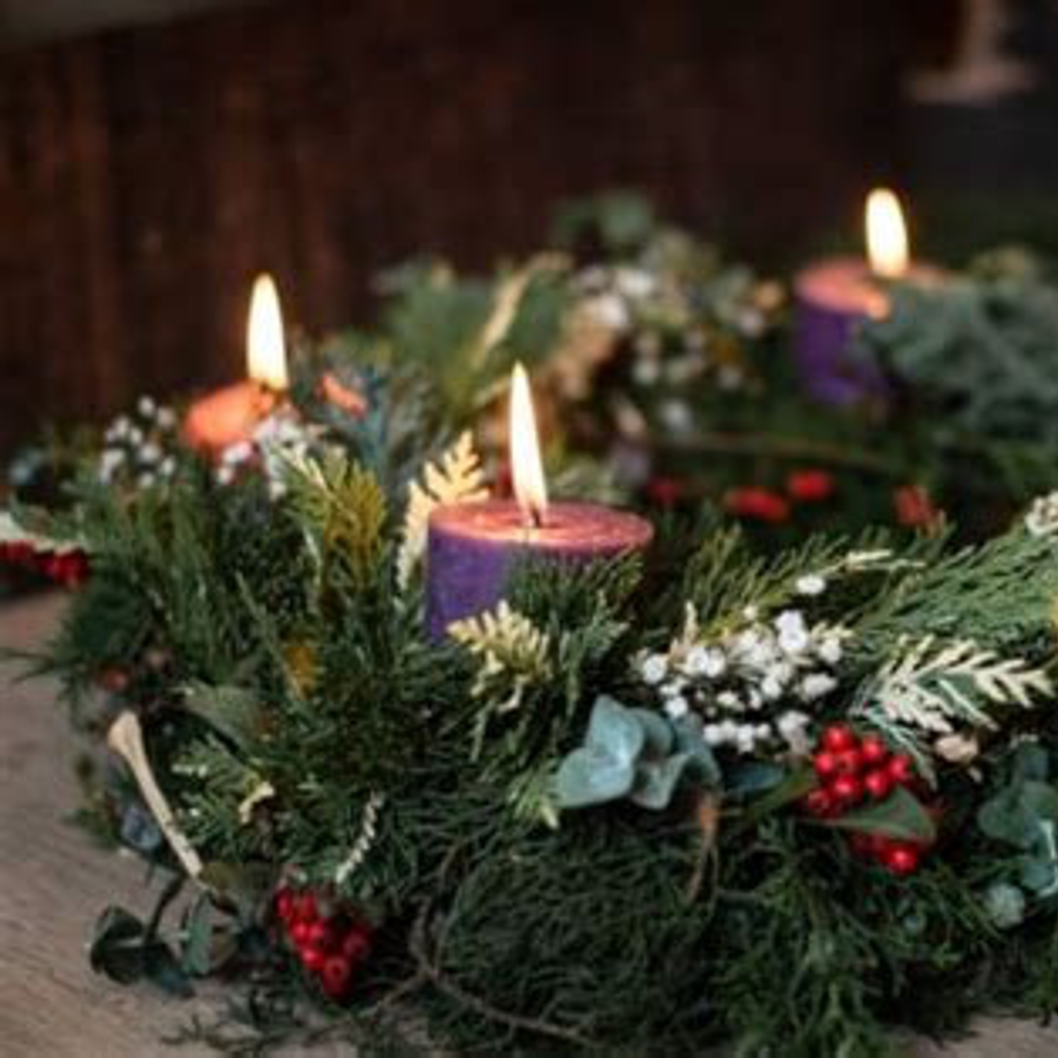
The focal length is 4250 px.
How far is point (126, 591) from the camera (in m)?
1.255
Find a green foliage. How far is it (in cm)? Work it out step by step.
Location: (631, 759)
Endpoints: (561, 766), (709, 753)
Apparent size = √((709 − 561)² + (766 − 753)²) = 149 px
True size ≈ 3.9 cm
Depth = focal length × true size / apparent size = 4250 × 3.9 / 149 = 111.2 cm
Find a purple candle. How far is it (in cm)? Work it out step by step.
Location: (517, 530)
Endpoints: (429, 598), (591, 503)
Apparent size = √((591 − 429)² + (598 − 503)²) = 188 px
True size ≈ 5.1 cm
Depth = focal length × true size / apparent size = 4250 × 5.1 / 188 = 115.3 cm
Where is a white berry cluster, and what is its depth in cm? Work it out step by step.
Location: (749, 678)
Endpoints: (658, 695), (840, 655)
Apparent size = √((840 − 658)² + (695 − 655)²) = 186 px
True size ≈ 5.0 cm
Depth = focal length × true size / apparent size = 4250 × 5.0 / 186 = 114.2 cm
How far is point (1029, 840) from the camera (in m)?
1.151
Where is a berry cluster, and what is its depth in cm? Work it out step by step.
Location: (857, 786)
Endpoints: (833, 726), (904, 874)
Apparent size = √((904 − 833)² + (874 − 726)²) = 164 px
True size ≈ 4.3 cm
Depth = focal length × true size / apparent size = 4250 × 4.3 / 164 = 111.4 cm
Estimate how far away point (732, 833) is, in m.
1.118
